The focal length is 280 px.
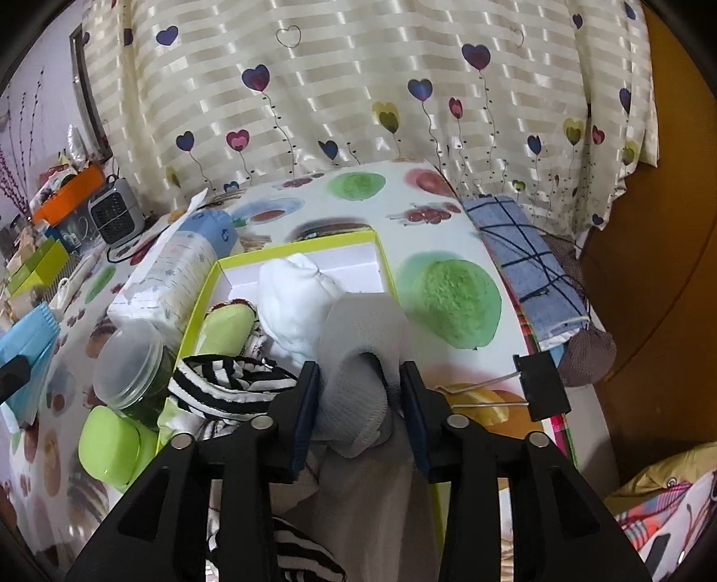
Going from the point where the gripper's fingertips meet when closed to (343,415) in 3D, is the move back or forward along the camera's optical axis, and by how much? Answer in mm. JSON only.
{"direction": "back", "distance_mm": 31}

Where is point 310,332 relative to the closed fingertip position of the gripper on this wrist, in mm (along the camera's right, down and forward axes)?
(-28, -18, 30)

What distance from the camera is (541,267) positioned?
459 mm

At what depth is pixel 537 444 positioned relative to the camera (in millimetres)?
60

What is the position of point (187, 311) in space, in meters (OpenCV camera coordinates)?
(-0.133, 0.009, 0.188)

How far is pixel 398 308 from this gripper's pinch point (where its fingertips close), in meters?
0.038

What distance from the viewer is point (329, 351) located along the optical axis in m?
0.114

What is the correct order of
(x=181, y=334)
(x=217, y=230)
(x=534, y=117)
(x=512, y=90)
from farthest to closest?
1. (x=534, y=117)
2. (x=512, y=90)
3. (x=217, y=230)
4. (x=181, y=334)

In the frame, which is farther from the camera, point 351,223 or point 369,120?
point 369,120

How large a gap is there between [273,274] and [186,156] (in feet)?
1.770

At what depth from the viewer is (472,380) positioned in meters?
0.162

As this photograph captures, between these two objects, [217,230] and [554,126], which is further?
[554,126]

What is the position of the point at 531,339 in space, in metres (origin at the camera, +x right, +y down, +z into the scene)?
(0.130, 0.029, 0.174)

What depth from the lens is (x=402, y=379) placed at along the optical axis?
105 mm

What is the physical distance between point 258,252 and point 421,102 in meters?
0.431

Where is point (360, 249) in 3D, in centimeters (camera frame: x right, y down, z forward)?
(0.3, -4.4, 23.8)

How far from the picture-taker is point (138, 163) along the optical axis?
433 mm

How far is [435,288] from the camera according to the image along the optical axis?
0.220m

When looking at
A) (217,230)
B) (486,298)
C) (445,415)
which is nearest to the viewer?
(445,415)

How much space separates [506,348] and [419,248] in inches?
4.96

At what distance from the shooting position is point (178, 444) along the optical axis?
0.060 m

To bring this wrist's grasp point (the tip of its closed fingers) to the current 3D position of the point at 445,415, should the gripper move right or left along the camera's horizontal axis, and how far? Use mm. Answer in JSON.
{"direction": "right", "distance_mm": 28}

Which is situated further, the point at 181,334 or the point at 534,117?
the point at 534,117

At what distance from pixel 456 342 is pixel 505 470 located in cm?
12.6

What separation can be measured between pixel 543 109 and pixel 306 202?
1.911ft

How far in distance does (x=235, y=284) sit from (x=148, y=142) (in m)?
0.542

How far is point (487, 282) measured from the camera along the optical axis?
0.709ft
